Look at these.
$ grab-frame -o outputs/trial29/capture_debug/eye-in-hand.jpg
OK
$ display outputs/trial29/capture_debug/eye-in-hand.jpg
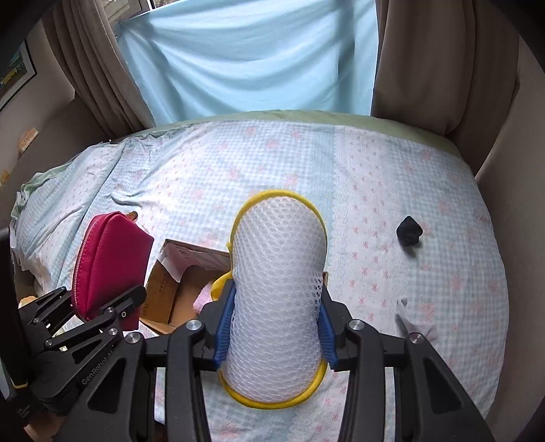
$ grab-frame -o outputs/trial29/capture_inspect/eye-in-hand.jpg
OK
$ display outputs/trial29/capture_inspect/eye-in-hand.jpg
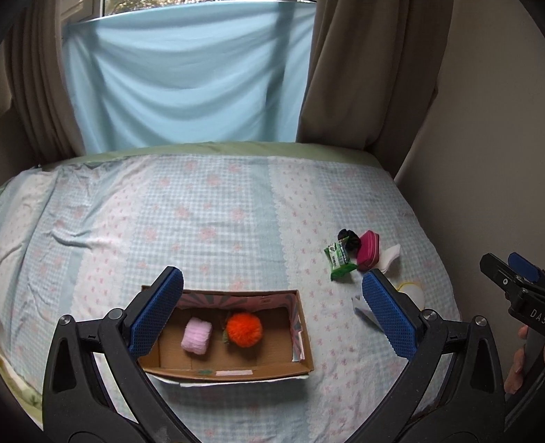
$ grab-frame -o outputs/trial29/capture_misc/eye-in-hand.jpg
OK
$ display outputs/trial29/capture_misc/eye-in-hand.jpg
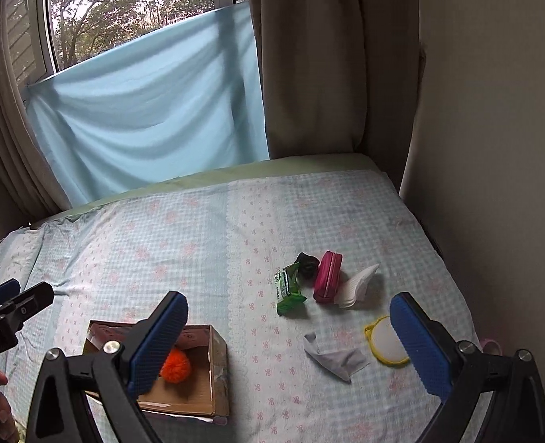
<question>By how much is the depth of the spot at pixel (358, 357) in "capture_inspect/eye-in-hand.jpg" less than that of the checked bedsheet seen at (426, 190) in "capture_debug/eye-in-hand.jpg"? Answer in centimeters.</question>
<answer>6</answer>
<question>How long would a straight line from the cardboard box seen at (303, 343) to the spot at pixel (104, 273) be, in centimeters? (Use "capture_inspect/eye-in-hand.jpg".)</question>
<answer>53</answer>
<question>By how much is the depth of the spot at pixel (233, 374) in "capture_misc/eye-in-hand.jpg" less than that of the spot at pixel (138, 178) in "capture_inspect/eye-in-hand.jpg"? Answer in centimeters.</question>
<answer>24</answer>
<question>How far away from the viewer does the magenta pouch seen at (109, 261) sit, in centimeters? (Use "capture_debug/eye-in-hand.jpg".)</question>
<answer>13</answer>
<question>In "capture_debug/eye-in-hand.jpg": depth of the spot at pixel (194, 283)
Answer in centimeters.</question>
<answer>43</answer>
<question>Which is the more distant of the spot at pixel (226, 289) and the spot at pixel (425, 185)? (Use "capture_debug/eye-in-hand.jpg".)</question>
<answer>spot at pixel (425, 185)</answer>
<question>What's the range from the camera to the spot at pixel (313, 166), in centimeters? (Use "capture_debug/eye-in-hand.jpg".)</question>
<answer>55</answer>
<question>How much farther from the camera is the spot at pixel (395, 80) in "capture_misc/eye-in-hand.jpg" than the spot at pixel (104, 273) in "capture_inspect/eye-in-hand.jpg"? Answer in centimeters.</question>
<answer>24</answer>
